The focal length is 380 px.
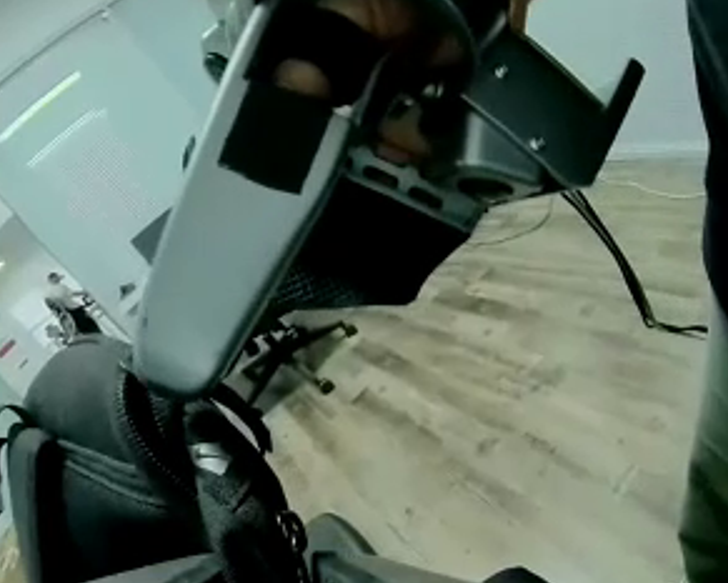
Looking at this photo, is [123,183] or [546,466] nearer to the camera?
[546,466]

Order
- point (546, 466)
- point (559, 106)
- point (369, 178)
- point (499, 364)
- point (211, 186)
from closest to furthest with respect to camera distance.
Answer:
1. point (211, 186)
2. point (559, 106)
3. point (369, 178)
4. point (546, 466)
5. point (499, 364)

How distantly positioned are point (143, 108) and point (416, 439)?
2.627 meters

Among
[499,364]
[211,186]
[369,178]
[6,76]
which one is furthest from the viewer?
[6,76]

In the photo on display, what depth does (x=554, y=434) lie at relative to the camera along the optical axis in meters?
1.071

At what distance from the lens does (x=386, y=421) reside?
140.9 centimetres

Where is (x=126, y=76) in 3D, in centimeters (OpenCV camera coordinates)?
(-150.2, -155.9, 217.1)

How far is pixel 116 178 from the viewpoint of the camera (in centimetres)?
220.7

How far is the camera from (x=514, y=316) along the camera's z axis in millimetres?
1605

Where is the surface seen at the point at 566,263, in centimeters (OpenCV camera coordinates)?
(91.6, -14.4, 172.6)

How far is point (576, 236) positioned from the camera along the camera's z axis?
1865 mm

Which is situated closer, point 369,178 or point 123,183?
point 369,178

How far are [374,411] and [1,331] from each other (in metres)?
3.359

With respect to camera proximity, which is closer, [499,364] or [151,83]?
[499,364]

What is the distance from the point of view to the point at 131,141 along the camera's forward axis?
2238 millimetres

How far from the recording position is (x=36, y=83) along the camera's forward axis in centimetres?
185.2

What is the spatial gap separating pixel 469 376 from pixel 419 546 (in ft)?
2.205

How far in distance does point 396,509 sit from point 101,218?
2468 mm

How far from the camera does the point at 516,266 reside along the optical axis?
1.893 metres

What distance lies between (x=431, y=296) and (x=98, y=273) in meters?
2.116

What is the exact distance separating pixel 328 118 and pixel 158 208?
8.917ft

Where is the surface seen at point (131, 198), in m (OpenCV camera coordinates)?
(-1.523, -0.693, 2.272)

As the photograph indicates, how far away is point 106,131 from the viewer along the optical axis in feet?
7.033
